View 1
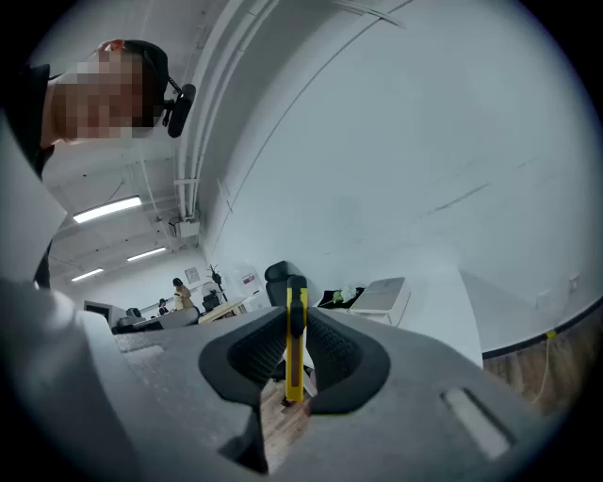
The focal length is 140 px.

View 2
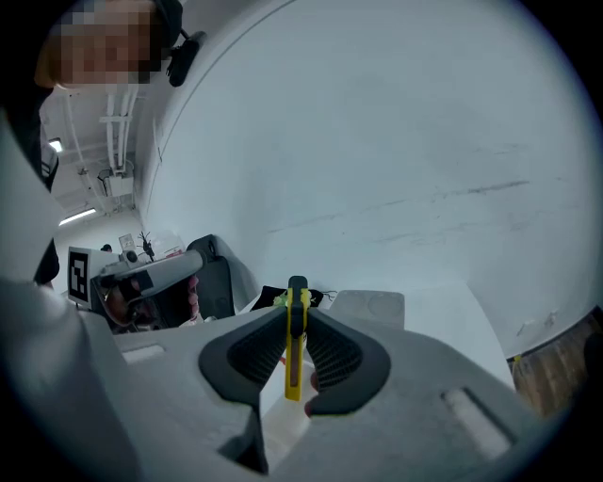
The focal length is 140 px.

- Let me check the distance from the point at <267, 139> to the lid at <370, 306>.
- 65.8 centimetres
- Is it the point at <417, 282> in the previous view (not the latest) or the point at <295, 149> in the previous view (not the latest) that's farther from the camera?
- the point at <295, 149> in the previous view (not the latest)
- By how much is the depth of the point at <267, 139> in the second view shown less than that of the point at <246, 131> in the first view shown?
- 83.6 centimetres
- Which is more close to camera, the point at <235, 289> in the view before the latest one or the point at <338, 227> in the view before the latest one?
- the point at <338, 227> in the view before the latest one
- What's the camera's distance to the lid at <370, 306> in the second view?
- 33.3 centimetres
